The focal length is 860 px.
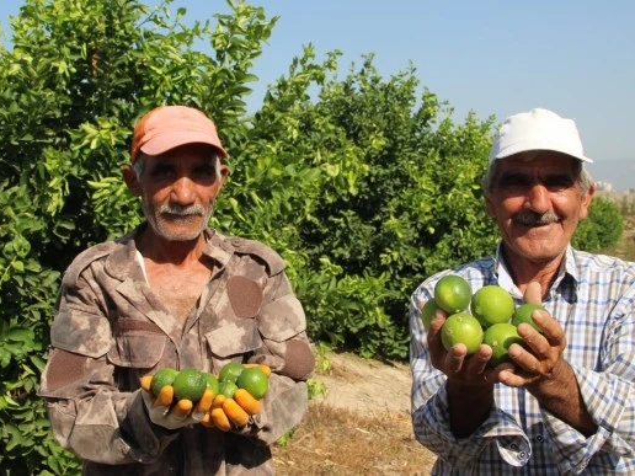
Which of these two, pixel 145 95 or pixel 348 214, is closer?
pixel 145 95

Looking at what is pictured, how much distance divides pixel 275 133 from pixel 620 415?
3.12m

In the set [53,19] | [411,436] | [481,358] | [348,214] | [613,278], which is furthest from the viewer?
[348,214]

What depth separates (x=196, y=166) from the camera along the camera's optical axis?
8.86ft

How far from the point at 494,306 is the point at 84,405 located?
1.19 m

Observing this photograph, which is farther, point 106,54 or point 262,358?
point 106,54

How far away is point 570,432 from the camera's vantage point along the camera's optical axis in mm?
2158

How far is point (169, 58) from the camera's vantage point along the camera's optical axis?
181 inches

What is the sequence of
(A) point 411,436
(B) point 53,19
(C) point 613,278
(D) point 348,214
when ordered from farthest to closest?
(D) point 348,214, (A) point 411,436, (B) point 53,19, (C) point 613,278

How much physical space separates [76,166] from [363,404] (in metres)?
6.01

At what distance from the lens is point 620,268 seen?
243 centimetres

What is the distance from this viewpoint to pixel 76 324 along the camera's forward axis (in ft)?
8.36

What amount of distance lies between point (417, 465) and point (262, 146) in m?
4.03

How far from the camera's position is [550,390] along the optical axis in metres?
2.06

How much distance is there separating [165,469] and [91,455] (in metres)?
0.23

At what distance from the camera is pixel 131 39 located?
4.61 metres

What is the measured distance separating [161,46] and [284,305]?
236cm

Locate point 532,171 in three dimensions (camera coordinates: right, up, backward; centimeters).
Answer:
(58, 18, -236)

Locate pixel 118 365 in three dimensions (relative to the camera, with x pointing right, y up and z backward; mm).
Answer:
(-594, -383, -2572)

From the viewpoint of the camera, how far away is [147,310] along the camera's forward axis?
2.58 m

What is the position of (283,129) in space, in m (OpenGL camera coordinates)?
(-0.19, 0.62, -4.93)

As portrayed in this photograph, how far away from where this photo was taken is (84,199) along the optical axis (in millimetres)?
4643
